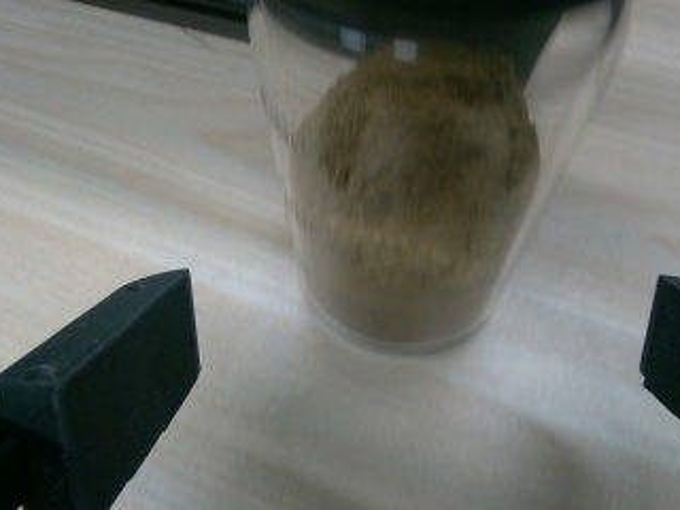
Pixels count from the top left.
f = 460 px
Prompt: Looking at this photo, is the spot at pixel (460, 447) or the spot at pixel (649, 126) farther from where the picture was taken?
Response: The spot at pixel (649, 126).

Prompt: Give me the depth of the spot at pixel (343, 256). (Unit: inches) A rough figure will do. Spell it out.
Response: Five inches.

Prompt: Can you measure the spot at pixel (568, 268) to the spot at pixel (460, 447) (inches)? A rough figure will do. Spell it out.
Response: Three inches.

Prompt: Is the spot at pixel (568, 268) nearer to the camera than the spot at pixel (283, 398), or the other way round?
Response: The spot at pixel (283, 398).

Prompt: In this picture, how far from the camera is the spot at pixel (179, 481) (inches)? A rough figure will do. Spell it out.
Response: Five inches.

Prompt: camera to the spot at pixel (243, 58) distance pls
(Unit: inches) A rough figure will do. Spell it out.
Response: Nine inches.

